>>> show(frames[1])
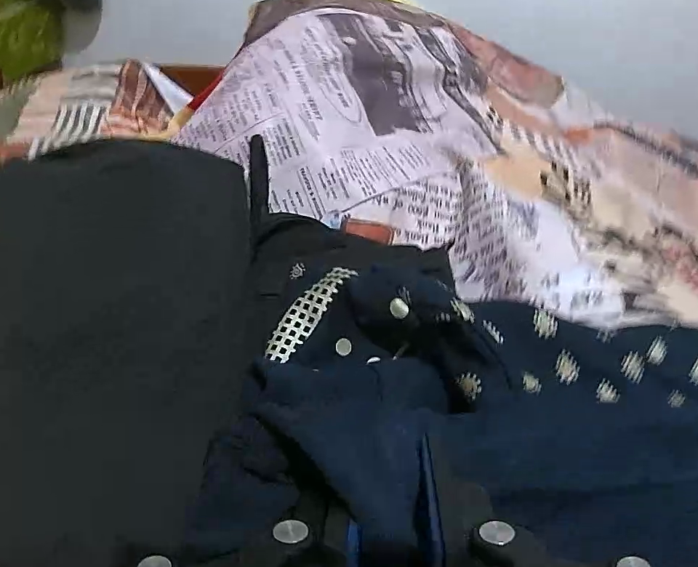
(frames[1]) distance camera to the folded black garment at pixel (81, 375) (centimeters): 14.6
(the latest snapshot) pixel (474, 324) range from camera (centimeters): 15.8
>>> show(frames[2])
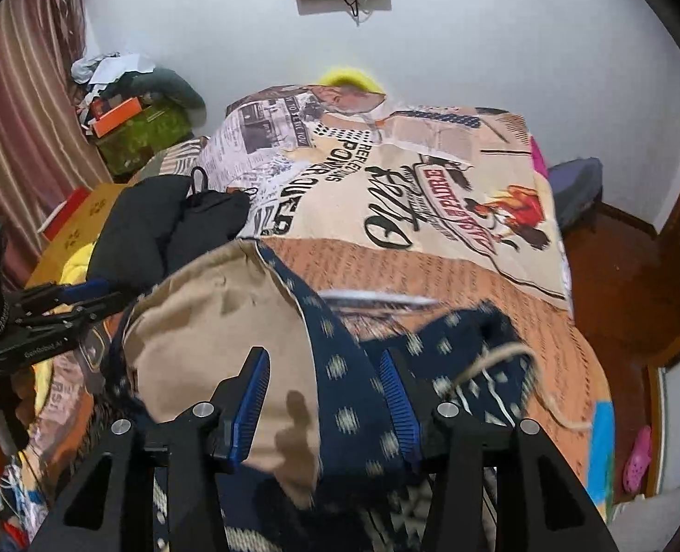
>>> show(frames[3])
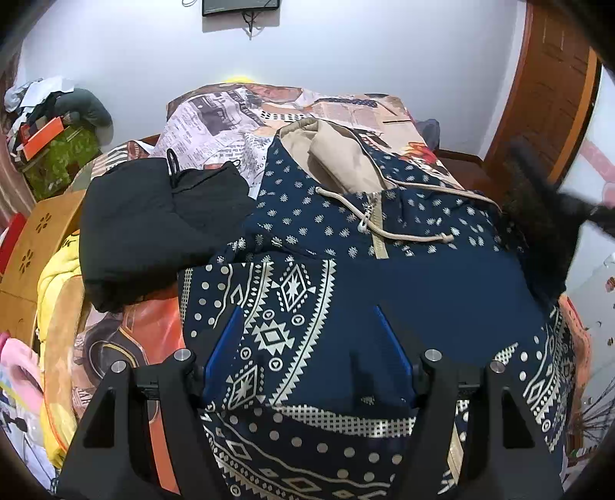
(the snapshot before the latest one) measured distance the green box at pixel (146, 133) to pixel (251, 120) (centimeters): 112.7
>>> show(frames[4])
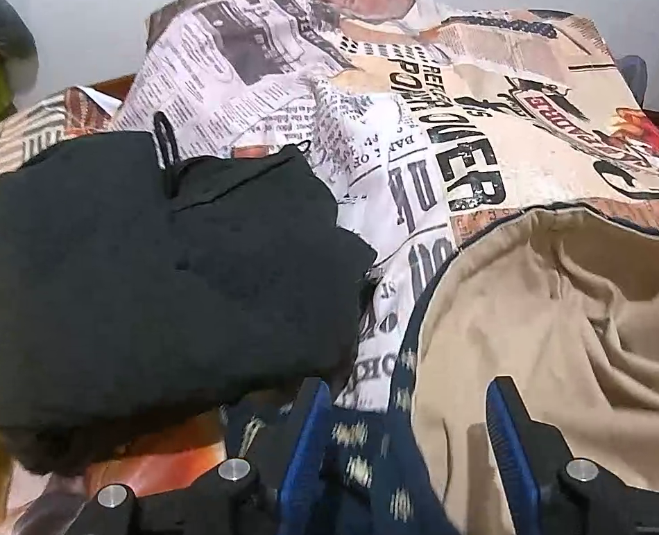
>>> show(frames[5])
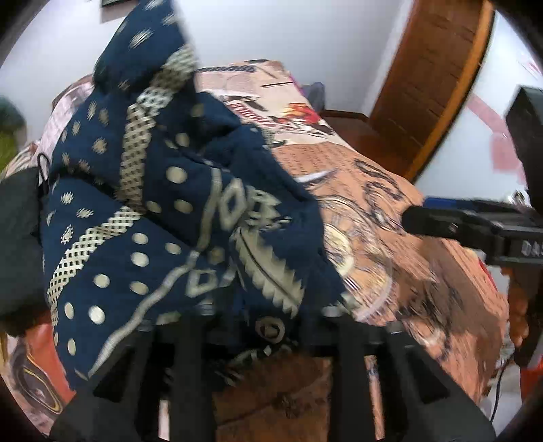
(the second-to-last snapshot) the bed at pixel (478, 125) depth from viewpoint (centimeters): 31.5
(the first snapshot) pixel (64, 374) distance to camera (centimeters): 14.4
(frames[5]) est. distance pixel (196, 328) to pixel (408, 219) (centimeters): 13.2
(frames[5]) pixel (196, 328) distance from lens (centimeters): 6.5
